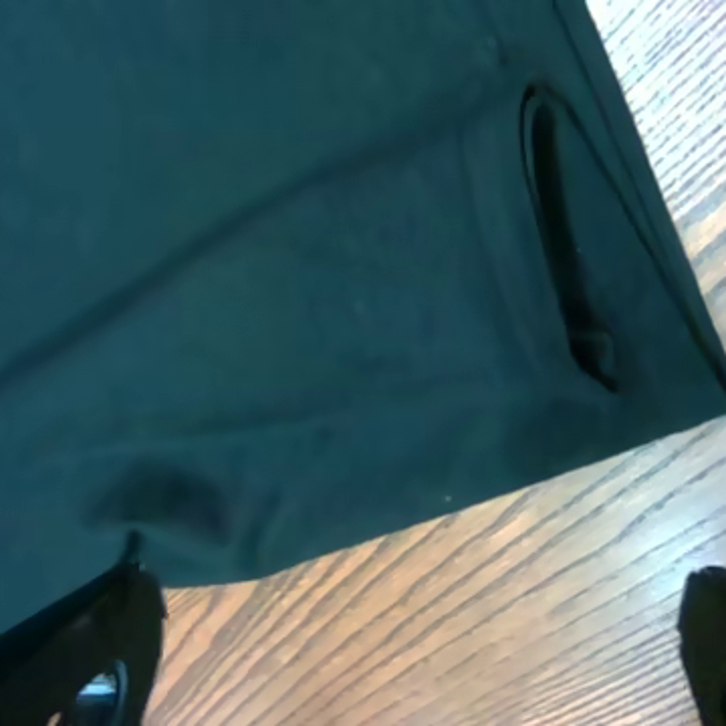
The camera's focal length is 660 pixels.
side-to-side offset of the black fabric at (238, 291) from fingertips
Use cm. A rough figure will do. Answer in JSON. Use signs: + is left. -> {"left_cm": 7}
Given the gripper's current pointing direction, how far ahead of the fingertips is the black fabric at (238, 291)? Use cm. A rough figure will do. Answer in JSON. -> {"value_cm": 16}
